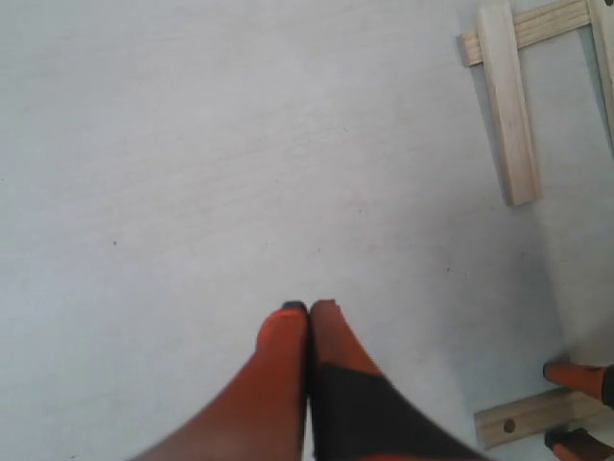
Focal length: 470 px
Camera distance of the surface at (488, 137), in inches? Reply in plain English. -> 10.6 inches.
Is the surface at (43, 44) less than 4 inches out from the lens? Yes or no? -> No.
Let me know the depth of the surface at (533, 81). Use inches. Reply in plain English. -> The surface at (533, 81) sits about 10.8 inches away.
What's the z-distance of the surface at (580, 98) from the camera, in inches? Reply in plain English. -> I'd say 11.0 inches.
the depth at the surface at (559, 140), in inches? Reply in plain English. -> The surface at (559, 140) sits about 10.9 inches away.
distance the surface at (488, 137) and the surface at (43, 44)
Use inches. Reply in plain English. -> Estimated: 9.2 inches.
